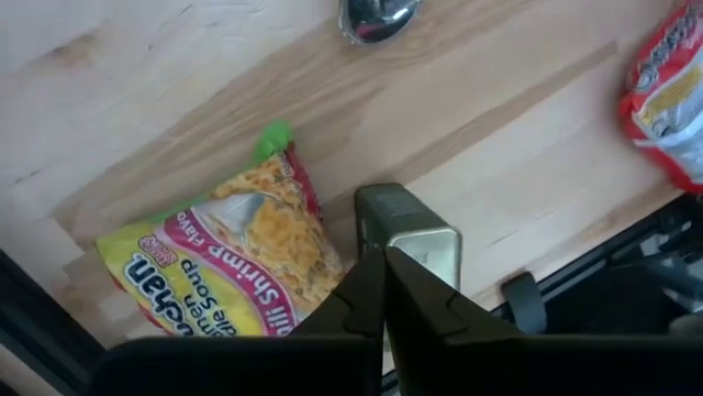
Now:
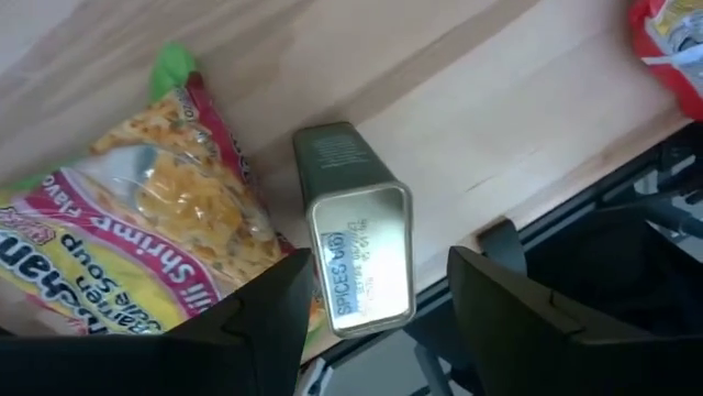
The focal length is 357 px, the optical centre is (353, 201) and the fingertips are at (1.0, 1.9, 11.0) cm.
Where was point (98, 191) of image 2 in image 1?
[217, 226]
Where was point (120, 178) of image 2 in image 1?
[235, 217]
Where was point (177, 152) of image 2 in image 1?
[279, 200]
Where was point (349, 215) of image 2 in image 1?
[416, 249]
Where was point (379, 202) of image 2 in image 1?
[438, 241]
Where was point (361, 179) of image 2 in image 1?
[425, 224]
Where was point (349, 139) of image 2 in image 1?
[406, 195]
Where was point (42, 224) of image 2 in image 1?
[169, 250]
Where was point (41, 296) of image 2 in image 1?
[152, 310]
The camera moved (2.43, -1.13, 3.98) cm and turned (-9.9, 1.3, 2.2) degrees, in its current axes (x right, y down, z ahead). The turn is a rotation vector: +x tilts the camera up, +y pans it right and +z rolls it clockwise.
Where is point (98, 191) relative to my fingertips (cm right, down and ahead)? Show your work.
Match in image 1: (217, 226)
Lens distortion: small
Without the rotation = (217, 226) rotated by (9.9, -1.3, -2.2) degrees = (207, 170)
Disparity in x = 207 - 98 = 109 px
Pixels from centre = 207 - 353 = -146 px
Depth = (focal length × move right - pixels from centre × move ahead) / disparity = (357 × 2.43 - (-146) × 3.98) / 109 = (867.51 - (-581.08)) / 109 = 1448.59 / 109 = 13.3 cm
Right of the camera = (x - centre x) × depth / focal length = (98 - 353) × 13.3 / 357 = -9.5 cm
Down from the camera = (y - centre y) × depth / focal length = (191 - 201) × 13.3 / 357 = -0.4 cm
From the fingertips = (right, down, depth) - fingertips = (-9.5, -0.4, 13.3) - (1.0, 1.9, 11.0) = (-10.5, -2.3, 2.3) cm
Would closing now pinch that exact spot? no
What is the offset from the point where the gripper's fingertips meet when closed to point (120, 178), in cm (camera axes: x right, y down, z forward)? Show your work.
Match in image 1: (235, 217)
Lens distortion: small
Without the rotation = (235, 217) rotated by (9.9, -1.3, -2.2) degrees = (225, 160)
Disparity in x = 225 - 120 = 105 px
Pixels from centre = 225 - 353 = -128 px
Depth = (focal length × move right - pixels from centre × move ahead) / disparity = (357 × 2.43 - (-128) × 3.98) / 105 = (867.51 - (-509.44)) / 105 = 1376.95 / 105 = 13.1 cm
Right of the camera ≈ -8.7 cm
Down from the camera ≈ -0.8 cm
From the fingertips = (right, down, depth) - fingertips = (-8.7, -0.8, 13.1) - (1.0, 1.9, 11.0) = (-9.7, -2.7, 2.1) cm
Would closing now pinch that exact spot? no
